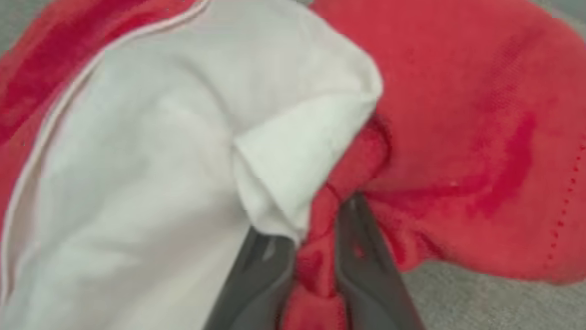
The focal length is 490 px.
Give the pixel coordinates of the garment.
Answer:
(475, 94)

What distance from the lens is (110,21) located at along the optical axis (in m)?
0.169

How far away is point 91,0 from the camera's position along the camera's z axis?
168 mm

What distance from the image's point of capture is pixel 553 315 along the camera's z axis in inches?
6.85

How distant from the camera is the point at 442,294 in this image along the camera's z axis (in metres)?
0.175
